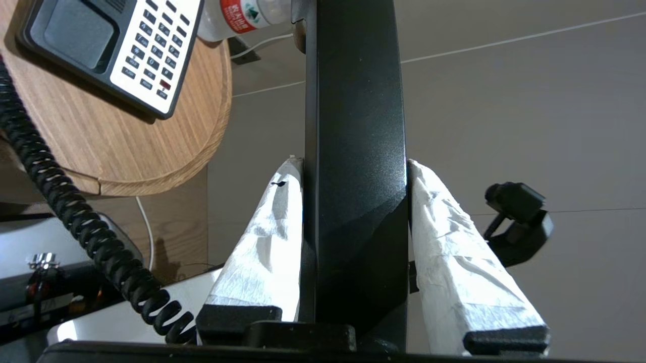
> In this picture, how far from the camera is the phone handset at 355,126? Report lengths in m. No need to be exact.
0.10 metres
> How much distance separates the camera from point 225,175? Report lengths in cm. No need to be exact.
132 centimetres
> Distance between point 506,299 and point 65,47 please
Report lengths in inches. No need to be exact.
15 inches
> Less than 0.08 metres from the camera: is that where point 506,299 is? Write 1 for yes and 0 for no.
1
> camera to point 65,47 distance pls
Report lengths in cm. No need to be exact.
30 centimetres
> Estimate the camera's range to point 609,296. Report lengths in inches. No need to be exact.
33 inches
